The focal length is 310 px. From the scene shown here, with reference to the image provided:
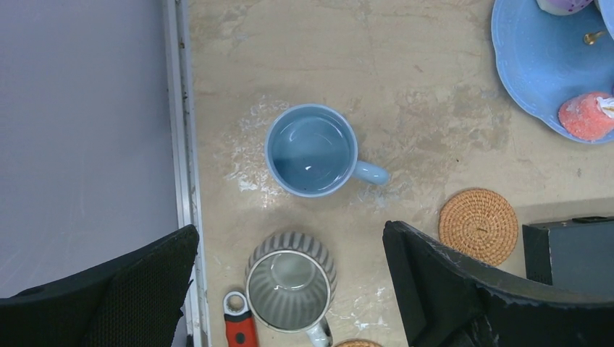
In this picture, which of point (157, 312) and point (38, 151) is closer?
point (157, 312)

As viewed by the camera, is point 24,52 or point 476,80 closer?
point 24,52

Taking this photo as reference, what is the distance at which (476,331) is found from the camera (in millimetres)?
75

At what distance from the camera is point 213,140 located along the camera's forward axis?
15.20 inches

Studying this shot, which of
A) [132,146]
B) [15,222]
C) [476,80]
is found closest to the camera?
[15,222]

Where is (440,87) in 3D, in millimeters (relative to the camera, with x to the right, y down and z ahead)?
(160, -110, 383)

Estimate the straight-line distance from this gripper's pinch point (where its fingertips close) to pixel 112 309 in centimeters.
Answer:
8.0

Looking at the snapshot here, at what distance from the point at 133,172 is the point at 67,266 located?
123 mm

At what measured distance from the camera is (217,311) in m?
0.388

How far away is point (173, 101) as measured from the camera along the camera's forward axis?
0.415 meters

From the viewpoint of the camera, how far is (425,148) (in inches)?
15.12

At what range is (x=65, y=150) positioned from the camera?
0.256m

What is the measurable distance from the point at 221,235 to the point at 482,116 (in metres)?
0.356

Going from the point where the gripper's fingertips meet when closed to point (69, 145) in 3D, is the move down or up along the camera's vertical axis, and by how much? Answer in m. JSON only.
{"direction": "up", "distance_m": 0.051}

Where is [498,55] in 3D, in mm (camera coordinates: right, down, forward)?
(223, -145, 367)

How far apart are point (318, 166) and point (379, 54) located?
158 millimetres

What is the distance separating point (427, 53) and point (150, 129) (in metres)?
0.355

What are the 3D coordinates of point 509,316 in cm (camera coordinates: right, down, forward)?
(4.0, 2.8, 6.2)

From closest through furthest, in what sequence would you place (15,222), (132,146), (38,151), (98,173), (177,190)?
(15,222) → (38,151) → (98,173) → (132,146) → (177,190)

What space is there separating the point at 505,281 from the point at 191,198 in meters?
0.383

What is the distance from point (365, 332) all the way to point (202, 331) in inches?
8.23

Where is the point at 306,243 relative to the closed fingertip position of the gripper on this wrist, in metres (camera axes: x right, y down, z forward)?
(0.002, 0.045, 0.180)

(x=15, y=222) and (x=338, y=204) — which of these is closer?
(x=15, y=222)

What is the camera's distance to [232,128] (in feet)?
1.265

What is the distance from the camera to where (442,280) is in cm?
9.4

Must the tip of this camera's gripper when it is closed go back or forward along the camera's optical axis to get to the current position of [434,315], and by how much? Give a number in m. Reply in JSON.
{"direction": "back", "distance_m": 0.047}

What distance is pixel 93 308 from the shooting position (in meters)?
0.077
